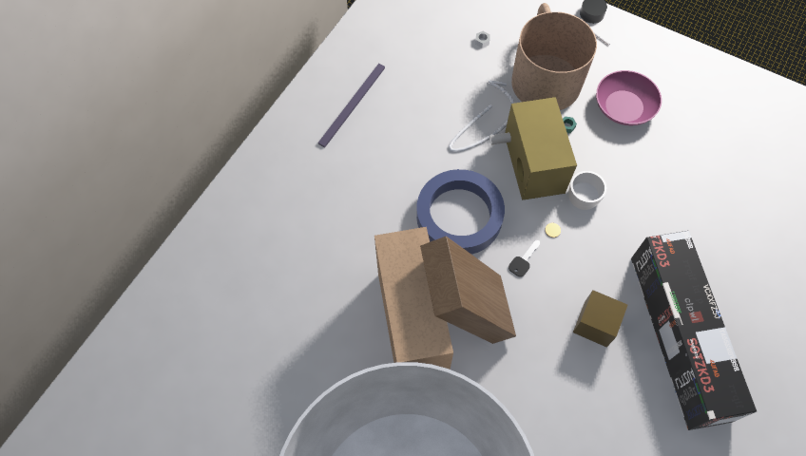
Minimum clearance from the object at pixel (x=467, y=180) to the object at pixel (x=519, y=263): 0.033 metres
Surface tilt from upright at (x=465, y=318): 0°
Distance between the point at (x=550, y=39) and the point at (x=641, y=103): 0.149 metres
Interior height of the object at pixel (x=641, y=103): 0.021 metres
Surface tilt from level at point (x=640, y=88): 45°
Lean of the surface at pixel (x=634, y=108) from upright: 90°
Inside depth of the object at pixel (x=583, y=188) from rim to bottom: 0.023 metres
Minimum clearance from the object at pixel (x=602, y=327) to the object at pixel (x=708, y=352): 0.036 metres
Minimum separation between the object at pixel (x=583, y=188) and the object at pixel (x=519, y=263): 0.067 metres
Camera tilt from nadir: 25°
